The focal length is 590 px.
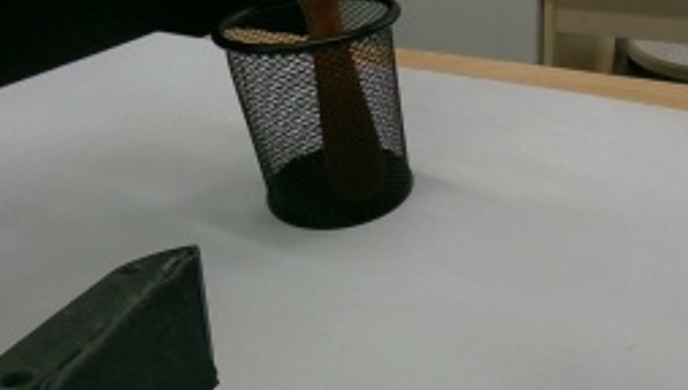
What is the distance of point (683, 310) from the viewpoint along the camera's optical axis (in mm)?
218

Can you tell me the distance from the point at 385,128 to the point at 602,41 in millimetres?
1790

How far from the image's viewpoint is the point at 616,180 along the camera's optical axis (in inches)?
12.09

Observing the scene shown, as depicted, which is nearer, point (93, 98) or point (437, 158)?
point (437, 158)

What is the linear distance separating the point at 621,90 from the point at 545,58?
3.724ft

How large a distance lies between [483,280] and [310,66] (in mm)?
122

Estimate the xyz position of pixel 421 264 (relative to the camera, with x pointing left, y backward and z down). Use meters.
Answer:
(-0.037, -0.274, 0.033)

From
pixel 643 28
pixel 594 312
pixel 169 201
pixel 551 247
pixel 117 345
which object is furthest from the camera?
pixel 643 28

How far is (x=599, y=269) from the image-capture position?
0.248m

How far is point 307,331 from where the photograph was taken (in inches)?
9.77

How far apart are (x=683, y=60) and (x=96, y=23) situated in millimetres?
1616

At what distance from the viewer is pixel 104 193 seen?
0.385 m

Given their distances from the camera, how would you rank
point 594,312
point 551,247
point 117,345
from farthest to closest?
point 551,247
point 594,312
point 117,345

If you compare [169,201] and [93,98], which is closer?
[169,201]

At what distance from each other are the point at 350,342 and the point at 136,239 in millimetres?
150

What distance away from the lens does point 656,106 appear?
14.80 inches

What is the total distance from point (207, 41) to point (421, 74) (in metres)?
0.267

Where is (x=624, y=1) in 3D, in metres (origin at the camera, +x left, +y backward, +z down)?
(-0.657, -1.326, -0.457)

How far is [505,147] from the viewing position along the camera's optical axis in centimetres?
35.9

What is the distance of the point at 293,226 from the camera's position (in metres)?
0.320

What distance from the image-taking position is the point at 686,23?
1258mm

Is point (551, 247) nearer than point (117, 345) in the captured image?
No

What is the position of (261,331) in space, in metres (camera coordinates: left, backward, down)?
(0.034, -0.253, 0.058)
